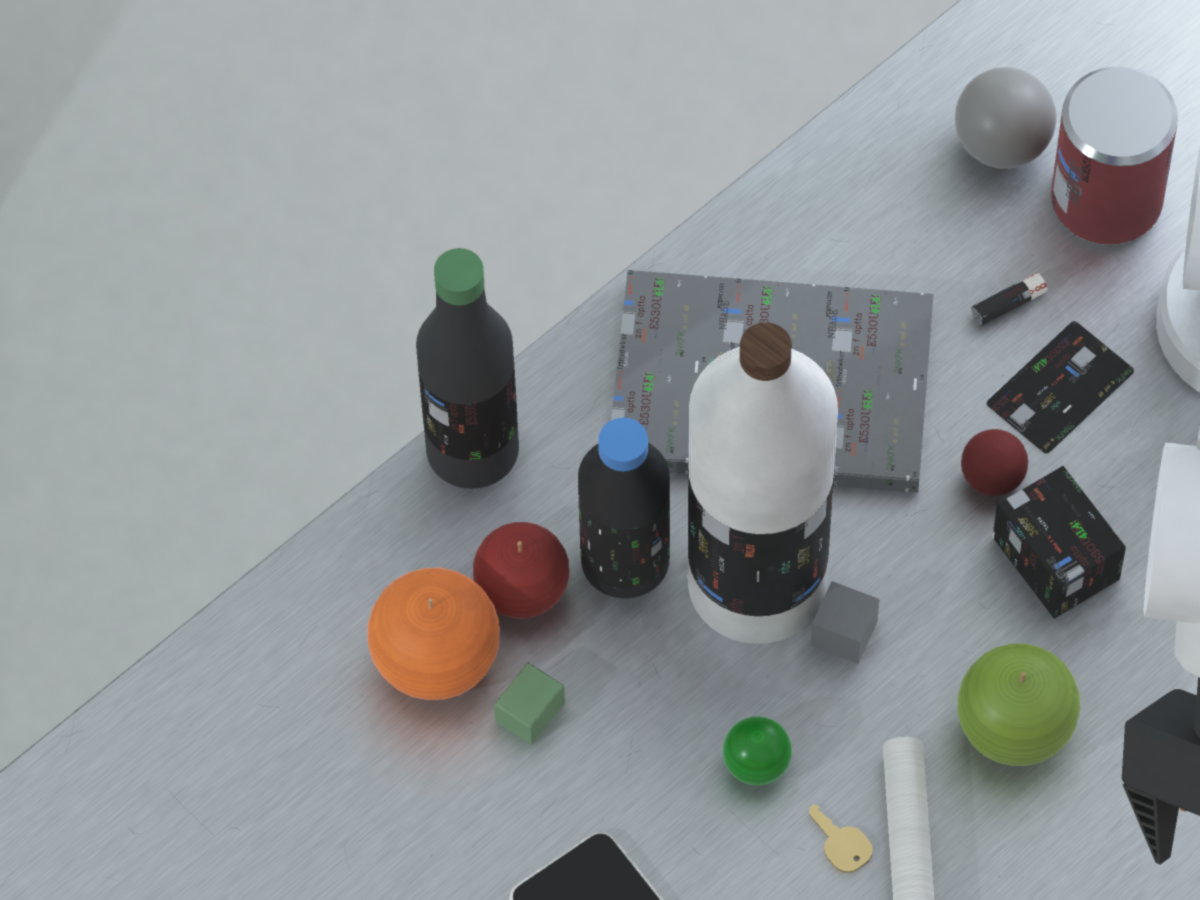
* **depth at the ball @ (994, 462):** 3.1 m
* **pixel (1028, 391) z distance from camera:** 3.1 m
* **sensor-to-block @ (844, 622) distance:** 3.0 m
